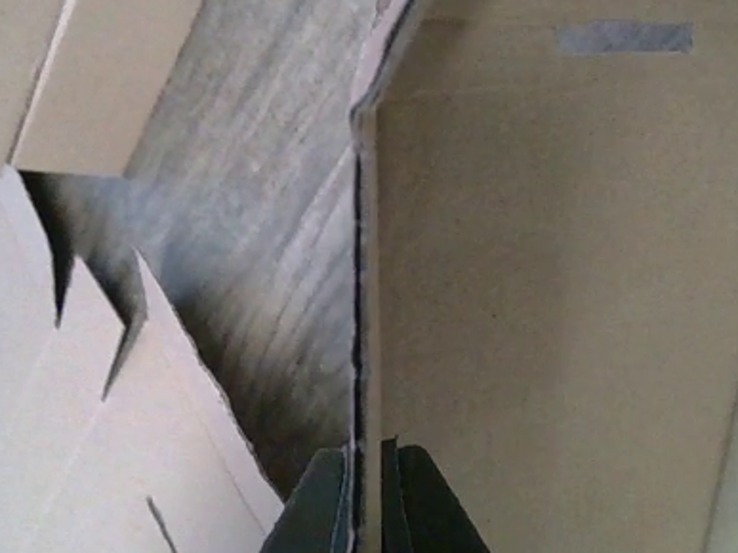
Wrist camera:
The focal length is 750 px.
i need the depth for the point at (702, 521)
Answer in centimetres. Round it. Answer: 16 cm
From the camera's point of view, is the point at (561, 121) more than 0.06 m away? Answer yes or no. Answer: Yes
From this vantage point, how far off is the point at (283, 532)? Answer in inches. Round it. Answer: 3 in
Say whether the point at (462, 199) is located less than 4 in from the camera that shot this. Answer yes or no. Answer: No
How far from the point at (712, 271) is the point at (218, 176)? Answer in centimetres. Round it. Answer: 24 cm
